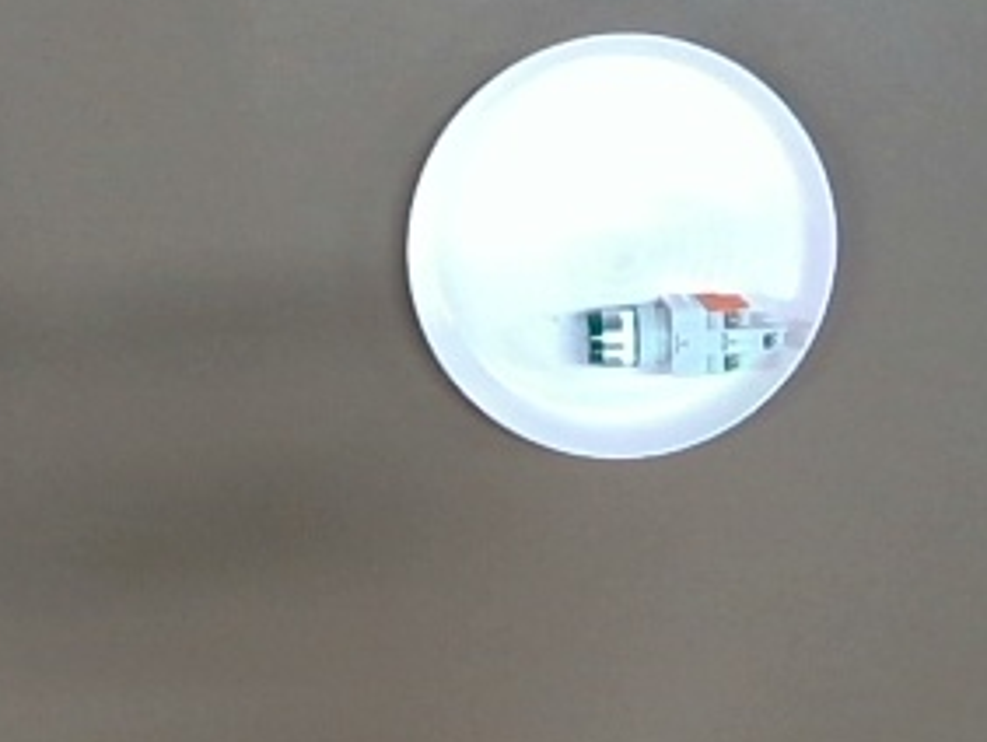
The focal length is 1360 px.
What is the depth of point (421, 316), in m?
0.59
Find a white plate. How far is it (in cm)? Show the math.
Pixel: (621, 173)
Endpoints: (407, 246), (834, 246)
Apparent span = 834 - 407 = 427 px
Real span ~ 18.5 cm
Depth = focal length * real span / apparent span = 1360 * 18.5 / 427 = 58.9 cm
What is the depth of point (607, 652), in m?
0.63
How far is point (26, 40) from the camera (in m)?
0.59
